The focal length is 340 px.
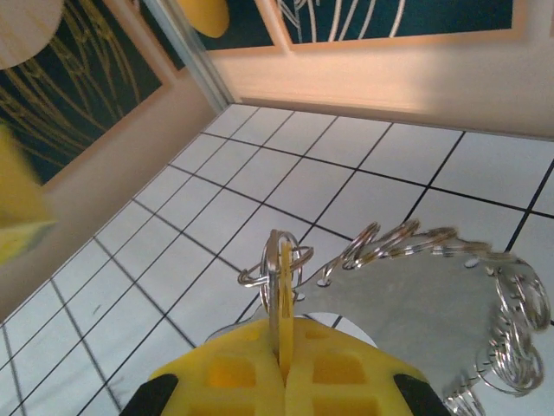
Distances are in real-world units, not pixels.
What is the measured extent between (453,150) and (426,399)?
0.421 meters

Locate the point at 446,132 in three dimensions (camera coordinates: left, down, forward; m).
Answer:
(-0.218, -0.102, 0.437)

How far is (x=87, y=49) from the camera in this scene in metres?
0.608

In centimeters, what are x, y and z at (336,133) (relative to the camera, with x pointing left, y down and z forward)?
(-9.3, -12.3, 53.5)

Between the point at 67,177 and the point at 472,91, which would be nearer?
the point at 472,91

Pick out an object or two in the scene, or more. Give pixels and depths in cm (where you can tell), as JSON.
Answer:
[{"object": "keyring", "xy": [407, 238]}, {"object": "key", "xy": [284, 269], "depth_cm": 7.7}]

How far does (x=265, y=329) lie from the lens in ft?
0.268

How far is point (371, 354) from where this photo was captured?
0.230 feet

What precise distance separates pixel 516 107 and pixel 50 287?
0.746 metres

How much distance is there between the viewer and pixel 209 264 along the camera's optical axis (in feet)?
1.521

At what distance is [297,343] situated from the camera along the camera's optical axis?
75mm

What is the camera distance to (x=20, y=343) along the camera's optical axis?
527 mm

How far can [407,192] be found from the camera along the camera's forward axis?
402mm

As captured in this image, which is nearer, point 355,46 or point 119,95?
point 355,46

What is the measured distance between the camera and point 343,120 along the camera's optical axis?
54.7 cm

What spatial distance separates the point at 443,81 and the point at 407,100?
0.199ft

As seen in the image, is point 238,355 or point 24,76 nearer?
point 238,355

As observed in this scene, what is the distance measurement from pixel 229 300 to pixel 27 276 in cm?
46.9
